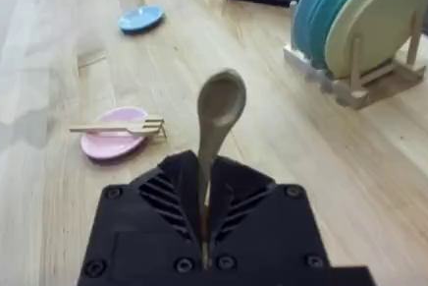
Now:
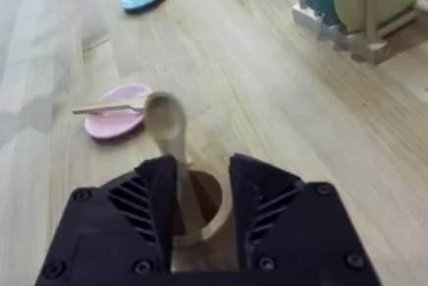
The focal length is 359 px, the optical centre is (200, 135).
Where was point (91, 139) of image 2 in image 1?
[87, 158]
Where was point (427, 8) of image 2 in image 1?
[404, 63]
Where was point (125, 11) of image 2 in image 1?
[122, 31]
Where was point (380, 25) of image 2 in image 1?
[363, 73]
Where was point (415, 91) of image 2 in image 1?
[391, 138]
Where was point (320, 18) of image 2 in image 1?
[309, 61]
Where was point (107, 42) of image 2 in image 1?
[103, 61]
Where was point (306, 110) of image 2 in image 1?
[294, 147]
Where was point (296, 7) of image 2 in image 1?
[288, 48]
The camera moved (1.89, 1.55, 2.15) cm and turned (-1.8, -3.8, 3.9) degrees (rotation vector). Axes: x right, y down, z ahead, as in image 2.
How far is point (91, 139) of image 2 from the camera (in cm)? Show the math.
Match in image 1: (87, 158)
Lens distortion: small
Corrected for the turn = (87, 158) rotated by (1.8, 3.8, -3.9) degrees = (114, 153)
Parallax in x = 114 - 91 = 23 px
Pixels from centre = 114 - 200 = -86 px
Depth = (focal length · move right - pixels from centre · move ahead) / parallax = (359 · 1.89 - (-86) · 2.15) / 23 = (678.51 - (-184.9)) / 23 = 863.41 / 23 = 37.5 cm
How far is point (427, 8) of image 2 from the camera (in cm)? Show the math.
Match in image 1: (404, 63)
Lens distortion: small
Corrected for the turn = (404, 63) rotated by (1.8, 3.8, -3.9) degrees = (432, 33)
Parallax in y = 33 - 8 = 25 px
Pixels from centre = 33 - 135 = -102 px
Depth = (focal length · move down - pixels from centre · move ahead) / parallax = (359 · 1.55 - (-102) · 2.15) / 25 = (556.45 - (-219.3)) / 25 = 775.75 / 25 = 31.0 cm
